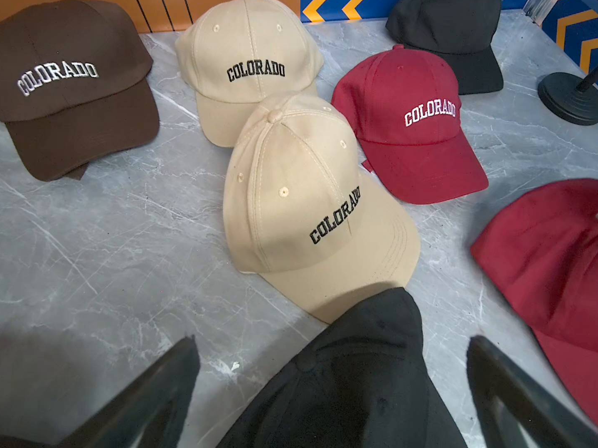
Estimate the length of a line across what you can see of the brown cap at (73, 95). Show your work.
Physical size ≈ 18.3 cm
Edge pixels: (37, 4), (98, 157)
Size in pixels = √((98 − 37)² + (157 − 4)²) = 165 px
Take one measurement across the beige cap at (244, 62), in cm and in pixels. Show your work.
Physical size ≈ 18.1 cm
Edge pixels: (196, 93), (303, 26)
Size in pixels = √((303 − 196)² + (93 − 26)²) = 126 px
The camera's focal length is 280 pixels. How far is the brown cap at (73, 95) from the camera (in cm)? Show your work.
Distance = focal length × physical size ÷ size in pixels = 280 × 18.3 ÷ 165 = 31.1 cm
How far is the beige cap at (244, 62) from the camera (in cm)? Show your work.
Distance = focal length × physical size ÷ size in pixels = 280 × 18.1 ÷ 126 = 40.2 cm
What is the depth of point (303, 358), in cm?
23.4
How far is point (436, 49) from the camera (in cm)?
49.4
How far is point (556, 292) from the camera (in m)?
0.294
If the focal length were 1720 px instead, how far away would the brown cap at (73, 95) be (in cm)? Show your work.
Distance = focal length × physical size ÷ size in pixels = 1720 × 18.3 ÷ 165 = 190.8 cm
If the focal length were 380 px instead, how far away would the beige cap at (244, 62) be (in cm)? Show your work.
Distance = focal length × physical size ÷ size in pixels = 380 × 18.1 ÷ 126 = 54.6 cm
